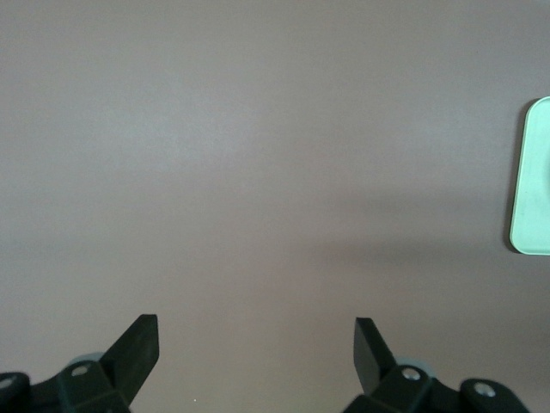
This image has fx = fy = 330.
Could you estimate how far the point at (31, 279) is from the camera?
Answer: Looking through the camera, the point at (31, 279) is about 0.621 m away.
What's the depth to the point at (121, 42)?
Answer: From the viewpoint of this photo, the point at (121, 42) is 0.558 m away.
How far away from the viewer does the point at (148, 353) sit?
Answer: The point at (148, 353) sits 0.140 m from the camera.
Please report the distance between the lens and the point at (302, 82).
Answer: Looking through the camera, the point at (302, 82) is about 0.558 m away.
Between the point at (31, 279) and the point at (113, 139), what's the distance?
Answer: A string stretched from the point at (31, 279) to the point at (113, 139) would measure 0.311 m.
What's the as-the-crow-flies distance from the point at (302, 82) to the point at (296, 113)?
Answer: The point at (296, 113) lies at a distance from the point at (302, 82) of about 0.052 m.
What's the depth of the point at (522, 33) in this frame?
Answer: From the viewpoint of this photo, the point at (522, 33) is 0.535 m away.
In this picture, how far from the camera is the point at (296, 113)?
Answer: Seen from the camera, the point at (296, 113) lies at a depth of 0.565 m.
